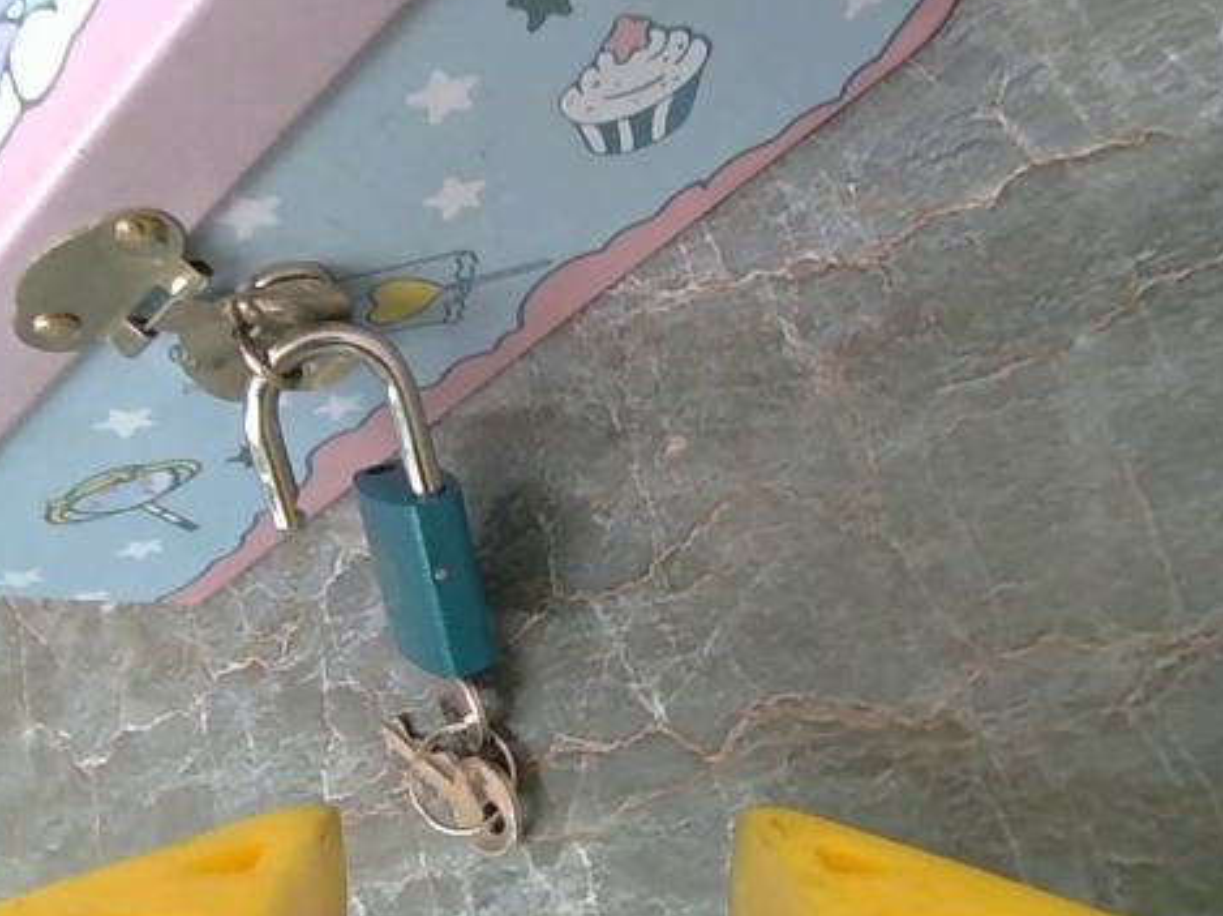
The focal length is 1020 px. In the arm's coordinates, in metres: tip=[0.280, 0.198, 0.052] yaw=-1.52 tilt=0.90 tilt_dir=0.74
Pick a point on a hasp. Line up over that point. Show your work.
Hasp: pixel (113, 283)
Spot straight below the gripper: (737, 813)
Offset right in the picture ≈ -0.034 m
Offset up in the picture ≈ 0.055 m
Picture right, in the arm's axes = (cos(yaw), sin(yaw)) = (cos(-1.52), sin(-1.52)) = (0.051, -0.999)
Picture up, in the arm's axes = (-sin(yaw), cos(yaw)) = (0.999, 0.051)
Move = offset right × picture right + offset up × picture up = -0.034 × (0.051, -0.999) + 0.055 × (0.999, 0.051) = (0.053, 0.037) m
Goal = tip + move = (0.280, 0.198) + (0.053, 0.037) = (0.333, 0.235) m
Length of the move = √(0.053² + 0.037²) = 0.065 m
Lined up already (within 0.02 m)? 0.065 ≥ 0.02, so no
